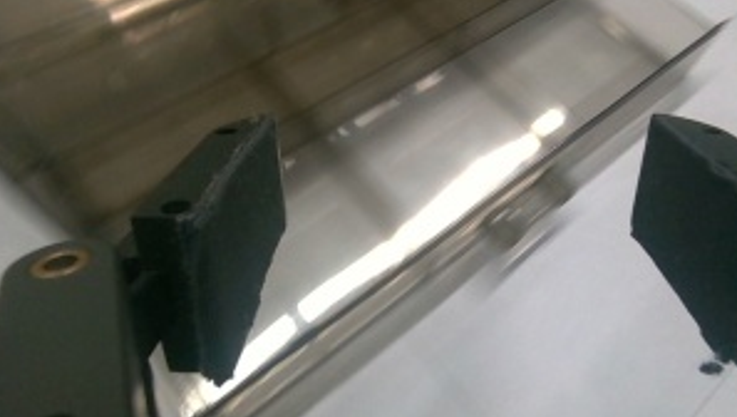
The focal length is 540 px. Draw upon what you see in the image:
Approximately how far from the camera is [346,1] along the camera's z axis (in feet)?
0.564

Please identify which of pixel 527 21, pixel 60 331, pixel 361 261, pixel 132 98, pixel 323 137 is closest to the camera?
pixel 60 331

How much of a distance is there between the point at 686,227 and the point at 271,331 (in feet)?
0.386

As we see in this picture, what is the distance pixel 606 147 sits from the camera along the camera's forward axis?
0.650 feet

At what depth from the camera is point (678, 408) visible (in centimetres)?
15.0

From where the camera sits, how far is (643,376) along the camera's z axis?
155 millimetres

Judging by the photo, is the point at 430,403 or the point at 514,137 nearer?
the point at 430,403

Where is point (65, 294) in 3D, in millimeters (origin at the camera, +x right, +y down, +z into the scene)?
(-37, 10, 70)

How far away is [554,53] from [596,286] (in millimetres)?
107

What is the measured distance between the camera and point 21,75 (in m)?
0.128

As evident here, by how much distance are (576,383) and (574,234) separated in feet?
0.166

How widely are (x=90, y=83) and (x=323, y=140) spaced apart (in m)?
0.080

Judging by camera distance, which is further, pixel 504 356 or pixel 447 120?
pixel 447 120

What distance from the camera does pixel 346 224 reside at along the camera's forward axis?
0.182 metres

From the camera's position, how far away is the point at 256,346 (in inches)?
6.40

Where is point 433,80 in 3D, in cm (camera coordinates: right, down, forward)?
(2.6, -5.1, 21.5)

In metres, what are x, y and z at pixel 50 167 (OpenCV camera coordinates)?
(-0.082, -0.011, 0.150)

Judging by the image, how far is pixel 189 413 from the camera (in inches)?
6.01

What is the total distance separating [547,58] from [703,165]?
15.1 cm

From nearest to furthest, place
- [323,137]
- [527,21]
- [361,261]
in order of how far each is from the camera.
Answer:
1. [361,261]
2. [323,137]
3. [527,21]

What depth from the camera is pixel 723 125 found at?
20.3 cm

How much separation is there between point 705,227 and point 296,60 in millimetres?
132
